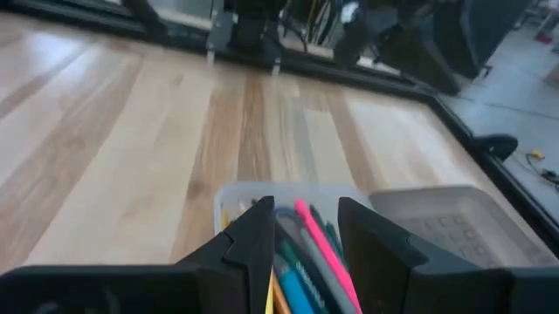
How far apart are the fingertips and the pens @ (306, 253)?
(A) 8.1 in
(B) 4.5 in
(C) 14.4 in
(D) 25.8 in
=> (B)
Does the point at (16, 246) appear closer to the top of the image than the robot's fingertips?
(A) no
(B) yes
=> (A)
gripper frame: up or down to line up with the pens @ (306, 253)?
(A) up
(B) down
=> (B)
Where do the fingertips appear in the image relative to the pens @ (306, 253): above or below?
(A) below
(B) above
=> (B)
